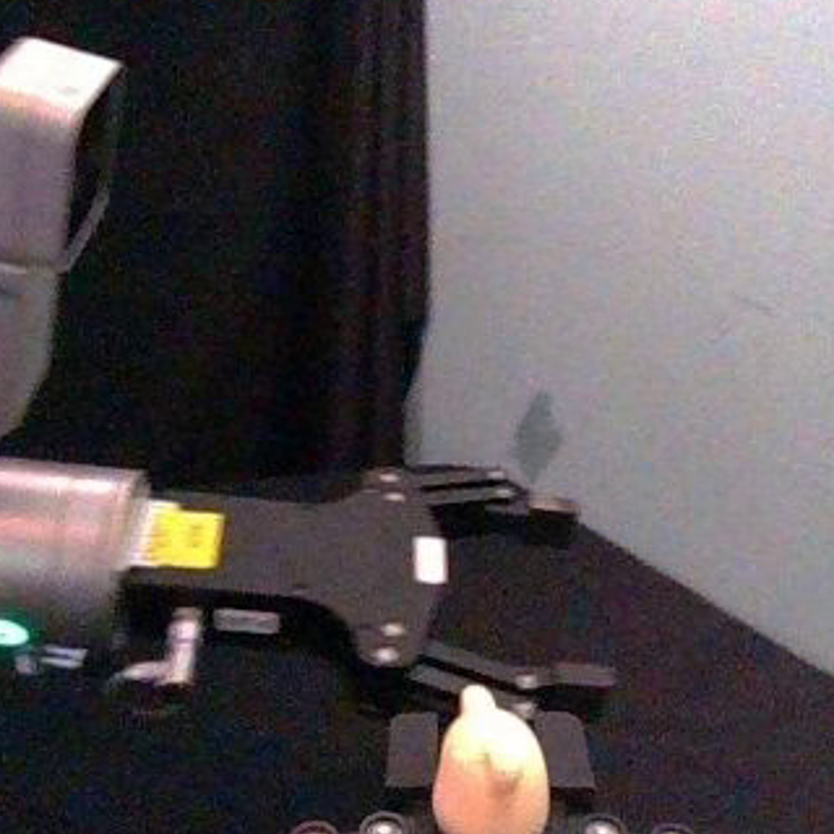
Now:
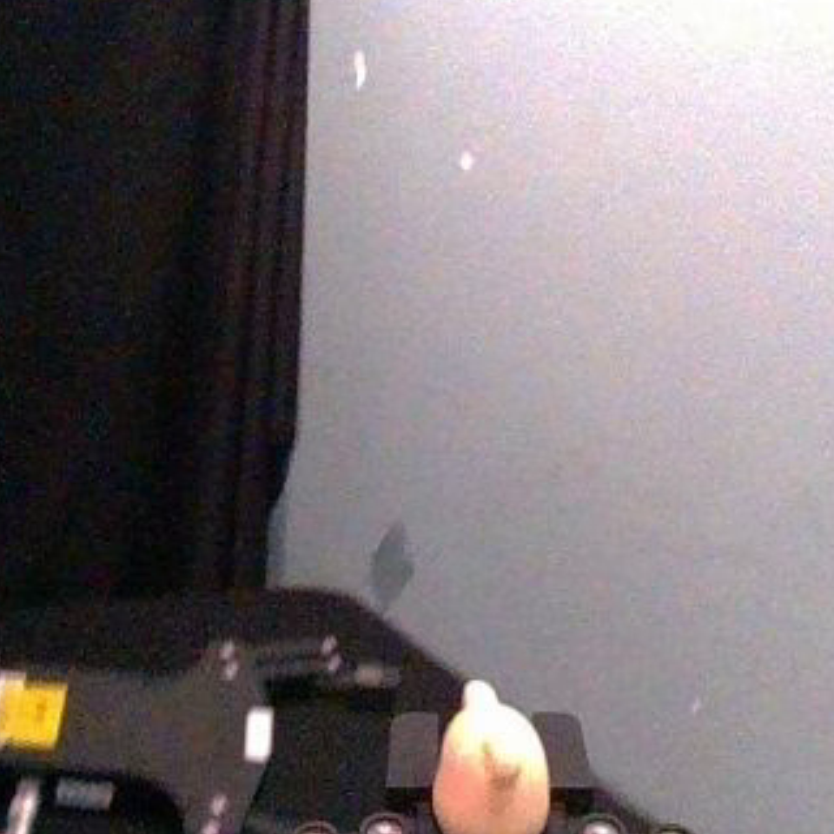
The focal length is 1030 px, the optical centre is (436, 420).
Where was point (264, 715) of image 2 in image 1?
[434, 542]
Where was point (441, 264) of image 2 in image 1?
[582, 105]
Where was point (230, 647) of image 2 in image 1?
[392, 475]
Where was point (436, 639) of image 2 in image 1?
[592, 506]
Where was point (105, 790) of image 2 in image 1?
[270, 618]
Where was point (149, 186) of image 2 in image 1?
[267, 54]
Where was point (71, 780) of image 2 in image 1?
[233, 608]
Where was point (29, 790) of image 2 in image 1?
[189, 618]
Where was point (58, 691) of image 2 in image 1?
[214, 517]
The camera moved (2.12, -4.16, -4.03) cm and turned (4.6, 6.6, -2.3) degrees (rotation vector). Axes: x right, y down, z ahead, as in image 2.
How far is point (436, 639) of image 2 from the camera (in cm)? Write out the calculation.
Match in image 1: (592, 506)
Lens distortion: small
With the camera's turn undone = (592, 506) rotated by (-4.6, -6.6, 2.3) degrees = (468, 593)
Shift in y = 593 - 639 = -46 px
Pixels from centre = 593 - 420 = 173 px
Depth = (focal length * move down - pixels from centre * move ahead) / shift = (1030 * (-4.16) - 173 * (-4.03)) / (-46) = (-4284.8 - (-697.19)) / (-46) = -3587.61 / (-46) = 78.0 cm
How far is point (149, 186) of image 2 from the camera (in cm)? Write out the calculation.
Match in image 1: (267, 54)
Lens distortion: small
With the camera's turn undone = (267, 54) rotated by (-4.6, -6.6, 2.3) degrees = (162, 128)
Shift in y = 128 - 186 = -58 px
Pixels from centre = 128 - 420 = -292 px
Depth = (focal length * move down - pixels from centre * move ahead) / shift = (1030 * (-4.16) - (-292) * (-4.03)) / (-58) = (-4284.8 - 1176.76) / (-58) = -5461.56 / (-58) = 94.2 cm
